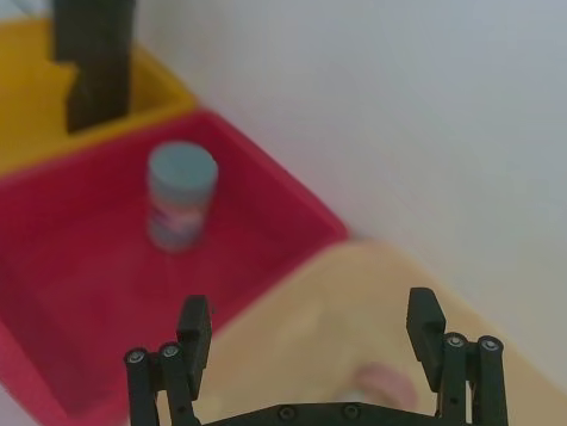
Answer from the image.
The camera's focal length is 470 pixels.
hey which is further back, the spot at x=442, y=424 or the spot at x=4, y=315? The spot at x=4, y=315.
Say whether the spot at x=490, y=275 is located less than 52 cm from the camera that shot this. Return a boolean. True
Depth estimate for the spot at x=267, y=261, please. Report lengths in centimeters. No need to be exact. 41 cm.
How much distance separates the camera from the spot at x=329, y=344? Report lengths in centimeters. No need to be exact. 37 cm.
